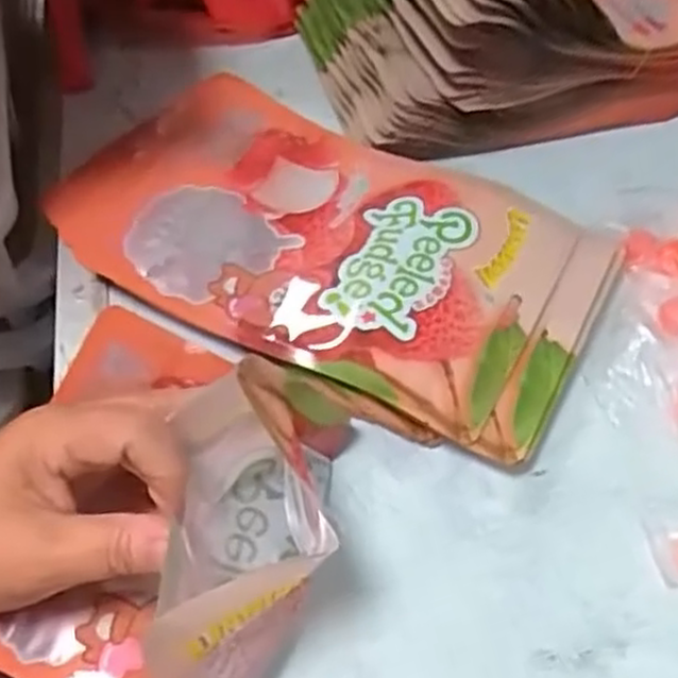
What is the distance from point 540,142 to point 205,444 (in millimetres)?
297

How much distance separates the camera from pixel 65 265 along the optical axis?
1.419ft

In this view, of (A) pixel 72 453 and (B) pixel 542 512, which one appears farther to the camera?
(B) pixel 542 512

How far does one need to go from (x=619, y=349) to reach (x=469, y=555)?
0.139 m

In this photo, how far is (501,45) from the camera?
43.1 cm

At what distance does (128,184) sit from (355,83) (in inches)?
5.80

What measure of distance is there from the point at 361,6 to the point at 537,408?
273 mm

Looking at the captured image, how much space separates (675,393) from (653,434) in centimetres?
2.5

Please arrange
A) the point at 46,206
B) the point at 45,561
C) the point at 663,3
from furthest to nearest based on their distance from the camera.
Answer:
1. the point at 663,3
2. the point at 46,206
3. the point at 45,561

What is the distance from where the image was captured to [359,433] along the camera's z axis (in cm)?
38.3

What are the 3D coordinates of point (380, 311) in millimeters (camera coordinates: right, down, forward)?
(20, -13, 390)

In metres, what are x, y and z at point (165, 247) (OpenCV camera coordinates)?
(-0.088, -0.046, 0.418)

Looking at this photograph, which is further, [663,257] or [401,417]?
[663,257]

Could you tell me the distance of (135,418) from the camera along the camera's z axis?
0.955 ft

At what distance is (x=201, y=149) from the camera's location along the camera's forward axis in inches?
18.06

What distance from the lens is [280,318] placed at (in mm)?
403

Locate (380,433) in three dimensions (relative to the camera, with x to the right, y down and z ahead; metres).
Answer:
(0.020, 0.044, 0.383)

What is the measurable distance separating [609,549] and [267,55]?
1.260 ft

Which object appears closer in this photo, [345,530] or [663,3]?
[345,530]

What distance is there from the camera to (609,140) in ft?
1.683

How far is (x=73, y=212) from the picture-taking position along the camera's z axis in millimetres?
445

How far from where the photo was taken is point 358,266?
16.22 inches

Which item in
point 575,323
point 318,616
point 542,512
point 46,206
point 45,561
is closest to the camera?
point 45,561
